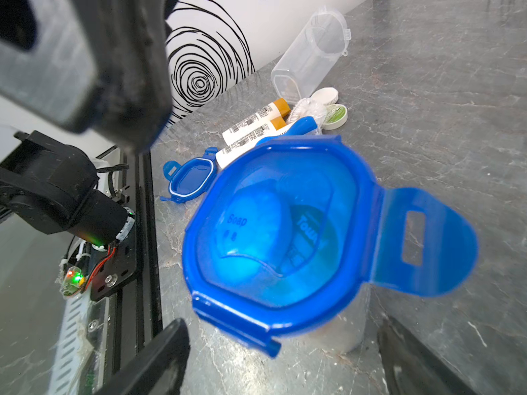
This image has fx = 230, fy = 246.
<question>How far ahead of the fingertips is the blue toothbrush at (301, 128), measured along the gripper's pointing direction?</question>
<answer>26 cm more.</answer>
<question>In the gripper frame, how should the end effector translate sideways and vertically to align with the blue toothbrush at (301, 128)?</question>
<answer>Move the gripper 2 cm right and 3 cm up.</answer>
